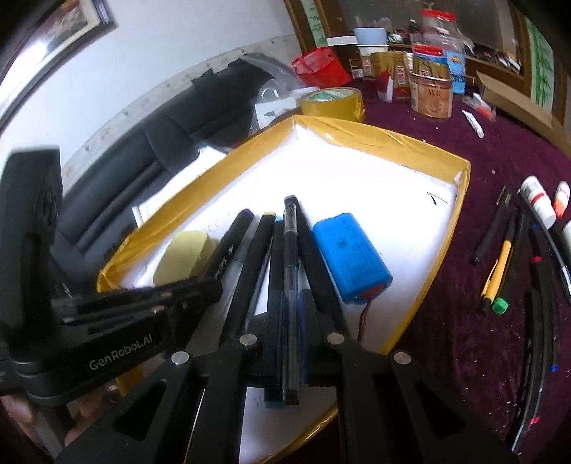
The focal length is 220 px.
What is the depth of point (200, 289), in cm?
13.6
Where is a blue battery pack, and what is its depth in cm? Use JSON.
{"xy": [352, 257], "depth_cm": 13.9}
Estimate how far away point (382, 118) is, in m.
0.308
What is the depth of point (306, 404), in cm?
10.5
